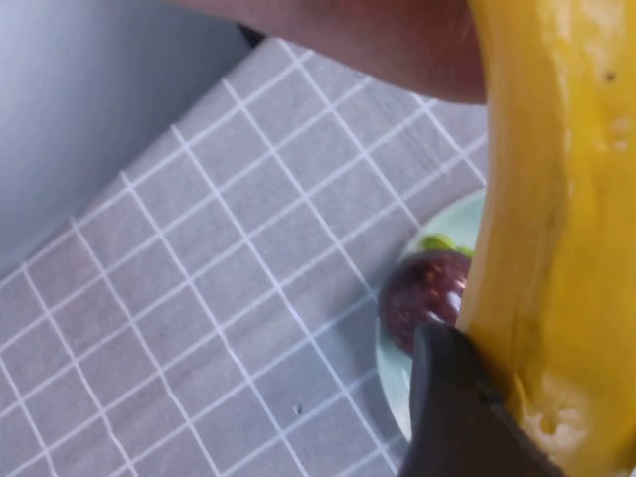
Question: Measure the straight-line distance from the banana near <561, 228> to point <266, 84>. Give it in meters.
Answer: 0.37

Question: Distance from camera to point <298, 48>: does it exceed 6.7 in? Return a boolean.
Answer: True

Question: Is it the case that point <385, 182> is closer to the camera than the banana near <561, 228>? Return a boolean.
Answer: False

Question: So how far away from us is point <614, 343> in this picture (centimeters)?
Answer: 8

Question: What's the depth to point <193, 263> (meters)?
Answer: 0.42

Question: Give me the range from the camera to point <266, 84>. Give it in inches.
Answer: 17

